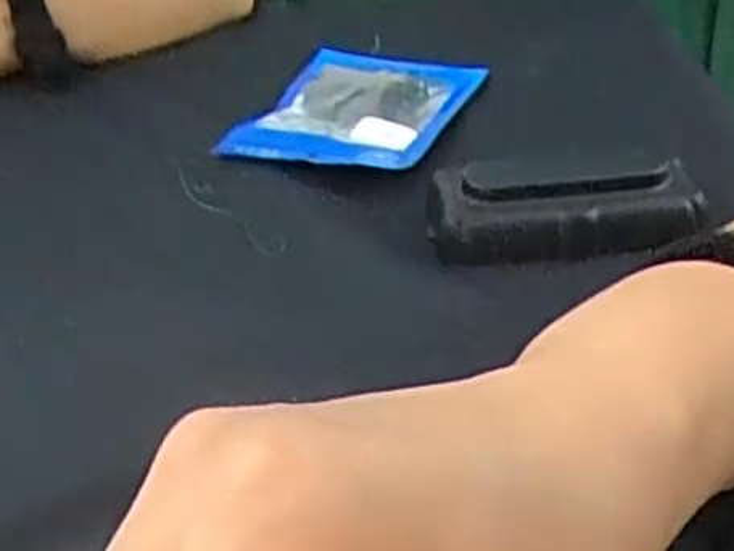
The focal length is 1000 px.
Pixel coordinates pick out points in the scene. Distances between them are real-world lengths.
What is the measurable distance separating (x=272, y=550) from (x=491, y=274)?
0.935ft

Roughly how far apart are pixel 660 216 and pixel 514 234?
6.0 cm

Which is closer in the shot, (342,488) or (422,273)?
(342,488)

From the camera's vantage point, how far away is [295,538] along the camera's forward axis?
135 mm

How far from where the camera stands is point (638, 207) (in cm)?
40.4

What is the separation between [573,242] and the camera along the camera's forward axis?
403 mm

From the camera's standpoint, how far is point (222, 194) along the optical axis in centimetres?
45.9

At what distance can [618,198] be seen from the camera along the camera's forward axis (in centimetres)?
40.4

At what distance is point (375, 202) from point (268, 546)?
306 mm

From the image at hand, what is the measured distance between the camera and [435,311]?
43.8 centimetres

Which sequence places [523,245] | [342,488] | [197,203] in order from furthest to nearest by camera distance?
[197,203], [523,245], [342,488]

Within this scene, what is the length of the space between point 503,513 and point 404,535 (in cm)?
1.9

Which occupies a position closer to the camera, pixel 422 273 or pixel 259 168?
pixel 422 273

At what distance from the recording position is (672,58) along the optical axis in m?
0.64

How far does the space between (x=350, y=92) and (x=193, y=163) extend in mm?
103

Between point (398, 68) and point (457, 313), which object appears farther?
point (398, 68)

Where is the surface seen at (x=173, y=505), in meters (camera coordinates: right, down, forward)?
(-0.026, 0.031, 0.136)

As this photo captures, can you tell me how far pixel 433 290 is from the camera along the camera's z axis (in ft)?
1.39

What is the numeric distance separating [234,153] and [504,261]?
151mm

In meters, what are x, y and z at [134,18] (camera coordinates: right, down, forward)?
(-0.186, -0.205, 0.805)

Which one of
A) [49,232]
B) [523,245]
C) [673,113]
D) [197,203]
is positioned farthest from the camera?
[673,113]

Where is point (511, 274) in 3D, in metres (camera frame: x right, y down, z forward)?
(0.059, 0.000, 0.409)

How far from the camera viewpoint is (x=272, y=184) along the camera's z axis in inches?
17.90
